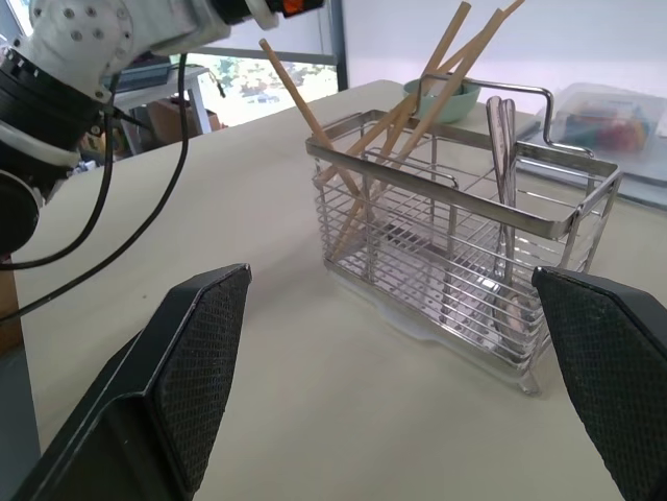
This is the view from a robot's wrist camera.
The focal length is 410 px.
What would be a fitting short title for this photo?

Wire utensil basket on a table

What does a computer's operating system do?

It manages the computer's hardware and lets other programs run on it.

how about the wooden chopsticks at x=412, y=99, is it farther than 20 cm from the camera
Reply YES or NO.

YES

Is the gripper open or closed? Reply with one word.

Open

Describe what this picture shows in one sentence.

A metal wire basket holding wooden sticks and silver utensils stands on a pale table between two black gripper fingers, with part of a robot arm at the upper left.

